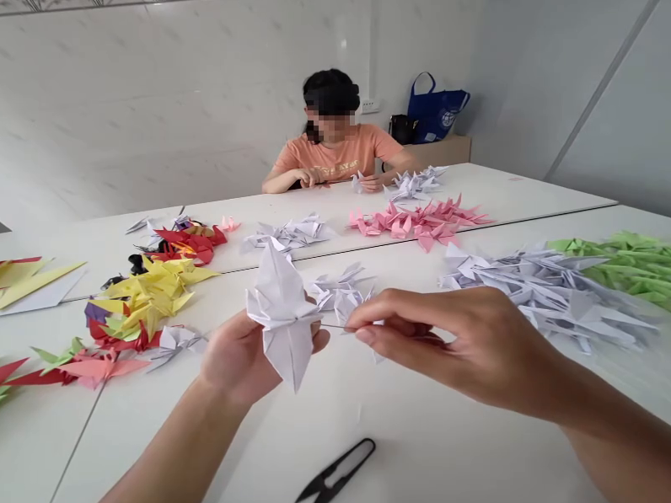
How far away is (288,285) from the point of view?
179mm

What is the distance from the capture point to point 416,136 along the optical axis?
1.944 m

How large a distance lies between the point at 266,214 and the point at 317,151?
0.487 m

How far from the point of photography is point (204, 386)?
0.189 meters

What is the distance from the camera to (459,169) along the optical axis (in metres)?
1.039

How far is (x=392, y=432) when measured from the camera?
0.293 meters

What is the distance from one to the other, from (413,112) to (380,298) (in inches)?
86.70

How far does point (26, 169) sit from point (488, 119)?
113.81 inches

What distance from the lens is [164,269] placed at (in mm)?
557

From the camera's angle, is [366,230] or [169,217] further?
[169,217]

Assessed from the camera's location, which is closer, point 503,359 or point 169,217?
point 503,359

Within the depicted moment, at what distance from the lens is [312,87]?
91.3 cm

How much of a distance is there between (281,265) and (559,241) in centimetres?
67.8

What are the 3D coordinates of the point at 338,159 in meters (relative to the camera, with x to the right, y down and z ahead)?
(0.007, -0.525, 1.182)

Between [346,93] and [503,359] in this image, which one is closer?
[503,359]

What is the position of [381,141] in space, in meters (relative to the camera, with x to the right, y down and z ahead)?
(0.183, -0.607, 1.165)

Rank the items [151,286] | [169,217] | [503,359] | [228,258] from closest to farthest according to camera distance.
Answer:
[503,359] → [151,286] → [228,258] → [169,217]

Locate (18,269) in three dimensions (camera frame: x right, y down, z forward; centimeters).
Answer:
(-89.2, 6.6, 66.6)

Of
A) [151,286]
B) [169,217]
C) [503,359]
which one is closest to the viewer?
[503,359]

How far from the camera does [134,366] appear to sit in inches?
14.61

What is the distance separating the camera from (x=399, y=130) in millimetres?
1961

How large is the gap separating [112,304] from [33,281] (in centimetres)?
36.4

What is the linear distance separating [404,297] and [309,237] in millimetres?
560
